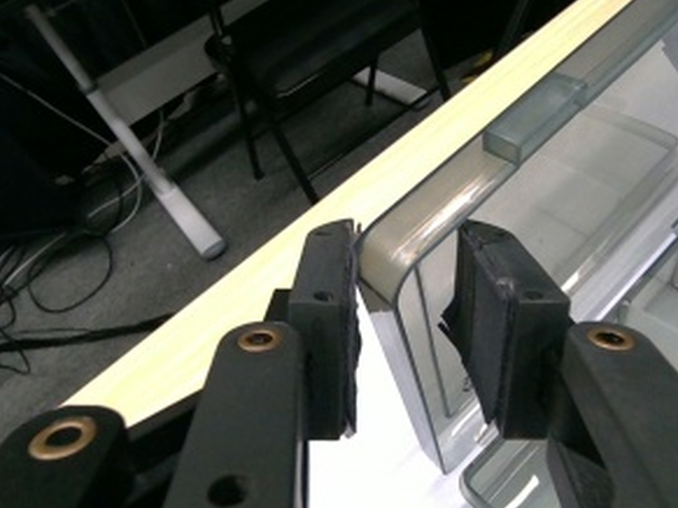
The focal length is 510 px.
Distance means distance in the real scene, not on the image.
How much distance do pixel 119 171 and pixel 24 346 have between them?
67.3cm

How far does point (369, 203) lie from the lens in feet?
1.24

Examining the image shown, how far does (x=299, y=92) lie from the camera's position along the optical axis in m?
1.02

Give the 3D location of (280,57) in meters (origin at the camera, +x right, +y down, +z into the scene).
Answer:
(-0.116, -0.397, 1.038)

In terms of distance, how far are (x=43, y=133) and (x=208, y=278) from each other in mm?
727

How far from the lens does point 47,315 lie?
1.42 metres

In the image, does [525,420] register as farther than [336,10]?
No

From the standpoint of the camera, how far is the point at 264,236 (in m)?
1.37

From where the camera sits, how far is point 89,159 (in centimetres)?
171.9

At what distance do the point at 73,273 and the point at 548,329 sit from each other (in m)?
1.62

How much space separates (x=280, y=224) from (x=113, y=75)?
1.920ft

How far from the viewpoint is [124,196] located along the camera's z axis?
65.76 inches

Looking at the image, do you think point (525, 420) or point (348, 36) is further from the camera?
point (348, 36)

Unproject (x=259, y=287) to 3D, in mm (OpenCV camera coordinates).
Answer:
(-54, 24, 356)

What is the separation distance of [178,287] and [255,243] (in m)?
0.23

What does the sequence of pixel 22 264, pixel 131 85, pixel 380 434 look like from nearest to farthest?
1. pixel 380 434
2. pixel 131 85
3. pixel 22 264

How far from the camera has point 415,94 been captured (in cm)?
156.2

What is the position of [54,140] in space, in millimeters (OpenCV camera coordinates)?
(-865, -345, 1605)

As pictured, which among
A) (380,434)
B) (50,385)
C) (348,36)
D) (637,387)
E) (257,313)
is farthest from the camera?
(50,385)

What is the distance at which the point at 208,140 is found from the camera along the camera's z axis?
176.1 cm

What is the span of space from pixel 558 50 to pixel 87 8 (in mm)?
1396

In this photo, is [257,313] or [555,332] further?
[257,313]

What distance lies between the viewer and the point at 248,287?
360mm
